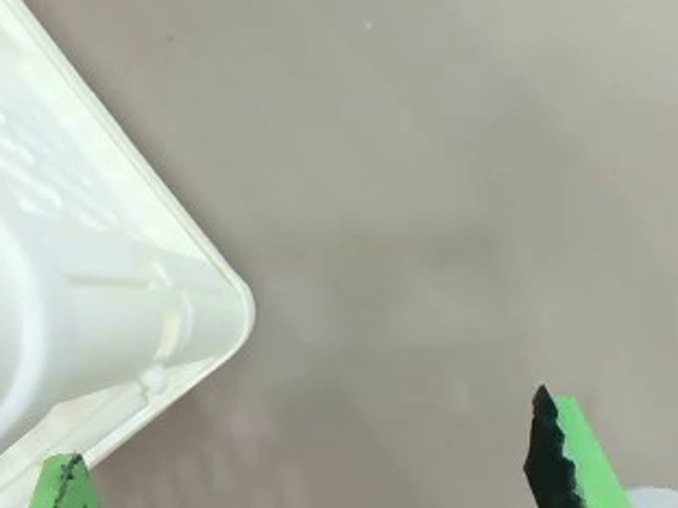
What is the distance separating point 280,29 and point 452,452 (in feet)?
0.48

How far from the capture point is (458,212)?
246 mm

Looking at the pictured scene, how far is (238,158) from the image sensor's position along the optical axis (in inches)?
9.91

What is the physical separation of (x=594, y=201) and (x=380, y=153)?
7.0 cm

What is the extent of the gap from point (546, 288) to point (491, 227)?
0.03 metres

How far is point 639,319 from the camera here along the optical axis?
24.1 centimetres

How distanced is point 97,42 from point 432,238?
13.2 cm

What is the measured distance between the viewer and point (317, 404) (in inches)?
9.65

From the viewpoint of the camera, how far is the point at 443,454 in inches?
9.51

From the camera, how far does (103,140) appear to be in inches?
9.47

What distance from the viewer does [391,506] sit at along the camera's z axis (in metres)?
0.24

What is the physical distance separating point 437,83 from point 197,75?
0.258ft

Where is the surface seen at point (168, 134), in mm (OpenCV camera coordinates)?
(-55, -39, 253)

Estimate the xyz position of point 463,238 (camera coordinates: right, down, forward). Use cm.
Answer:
(3.9, -0.5, 24.6)

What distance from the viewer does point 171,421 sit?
247 mm

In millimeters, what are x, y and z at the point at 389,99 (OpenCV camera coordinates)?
(16, -49, 250)

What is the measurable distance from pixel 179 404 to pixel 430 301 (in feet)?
0.28

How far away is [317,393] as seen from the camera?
245 mm
